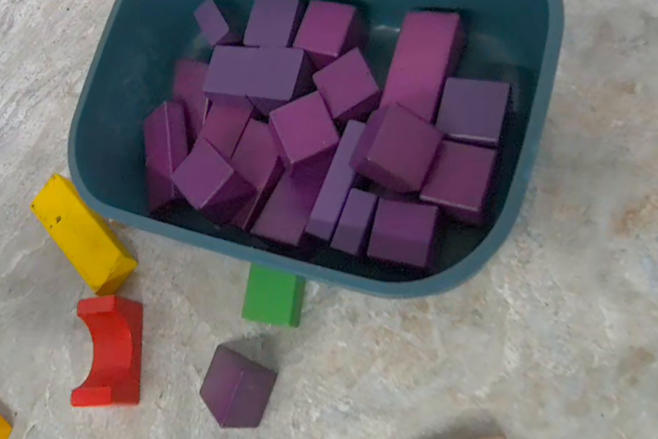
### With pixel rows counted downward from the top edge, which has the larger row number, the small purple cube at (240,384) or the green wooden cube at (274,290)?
The small purple cube.

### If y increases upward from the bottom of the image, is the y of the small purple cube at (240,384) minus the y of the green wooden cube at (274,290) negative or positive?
Negative.

